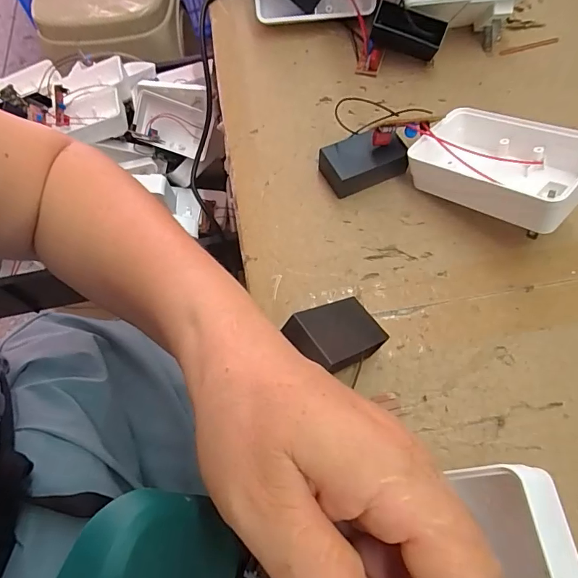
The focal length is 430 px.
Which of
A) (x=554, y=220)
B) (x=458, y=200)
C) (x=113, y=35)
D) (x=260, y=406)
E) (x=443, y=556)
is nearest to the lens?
(x=443, y=556)

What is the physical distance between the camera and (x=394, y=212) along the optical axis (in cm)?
26.1

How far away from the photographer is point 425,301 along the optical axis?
233 millimetres

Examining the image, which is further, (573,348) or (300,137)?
(300,137)

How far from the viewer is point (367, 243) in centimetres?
25.1

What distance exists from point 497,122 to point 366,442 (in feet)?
0.709

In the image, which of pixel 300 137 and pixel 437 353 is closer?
pixel 437 353

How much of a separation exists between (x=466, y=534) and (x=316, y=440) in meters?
0.045

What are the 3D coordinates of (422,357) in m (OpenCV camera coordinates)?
(0.069, 0.035, 0.220)

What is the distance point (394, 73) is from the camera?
0.314 metres

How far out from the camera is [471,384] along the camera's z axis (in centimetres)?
21.4

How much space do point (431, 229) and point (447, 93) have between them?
0.389 feet

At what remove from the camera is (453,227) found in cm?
25.3

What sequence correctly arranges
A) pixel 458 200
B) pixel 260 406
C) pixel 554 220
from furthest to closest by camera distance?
pixel 458 200
pixel 554 220
pixel 260 406

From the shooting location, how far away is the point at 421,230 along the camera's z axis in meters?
0.253

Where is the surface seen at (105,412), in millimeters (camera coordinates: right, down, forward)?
(-144, 97, 335)

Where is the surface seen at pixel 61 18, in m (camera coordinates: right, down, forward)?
(-0.455, -0.542, 0.854)

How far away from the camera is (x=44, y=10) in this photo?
86.3 centimetres

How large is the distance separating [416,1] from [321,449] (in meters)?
0.303

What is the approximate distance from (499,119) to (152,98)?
39.7 cm

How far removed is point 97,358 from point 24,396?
0.059 m

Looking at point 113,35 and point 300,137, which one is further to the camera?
point 113,35

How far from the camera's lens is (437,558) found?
111 mm
